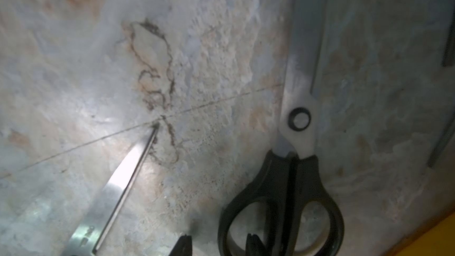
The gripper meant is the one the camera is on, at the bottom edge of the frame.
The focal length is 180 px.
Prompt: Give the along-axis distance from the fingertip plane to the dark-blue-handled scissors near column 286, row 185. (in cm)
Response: 1.0

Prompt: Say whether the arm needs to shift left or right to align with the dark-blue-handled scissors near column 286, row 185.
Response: right

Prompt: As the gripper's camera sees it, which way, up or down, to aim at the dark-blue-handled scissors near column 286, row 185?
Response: up

